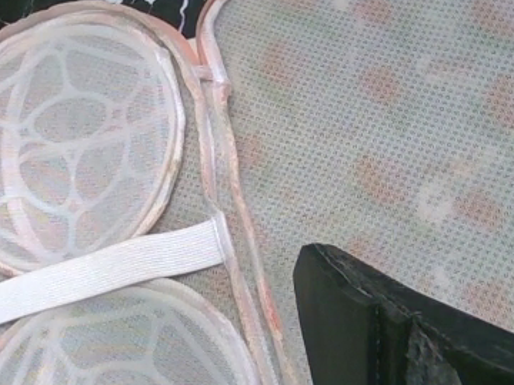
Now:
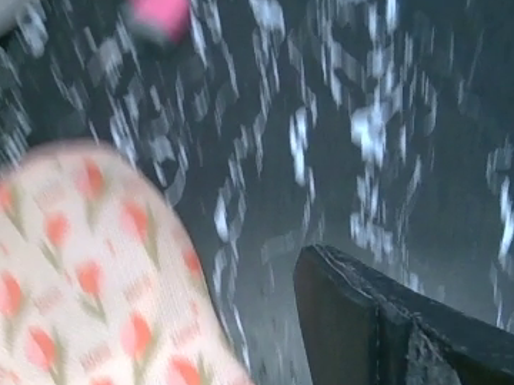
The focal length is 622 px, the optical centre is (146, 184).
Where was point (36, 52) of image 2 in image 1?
out of view
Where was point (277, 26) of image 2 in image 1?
out of view
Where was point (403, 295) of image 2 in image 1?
on the gripper
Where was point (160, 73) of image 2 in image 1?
out of view
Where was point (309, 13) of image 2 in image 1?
out of view
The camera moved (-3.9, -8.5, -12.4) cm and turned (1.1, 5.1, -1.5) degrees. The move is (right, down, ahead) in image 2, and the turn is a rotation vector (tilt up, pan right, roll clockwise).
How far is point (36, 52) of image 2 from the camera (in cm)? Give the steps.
Match in image 1: out of view, so can't triangulate
Estimated depth ≈ 56.7 cm
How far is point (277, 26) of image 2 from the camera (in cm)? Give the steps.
Match in image 1: out of view, so can't triangulate
Estimated depth ≈ 52.0 cm
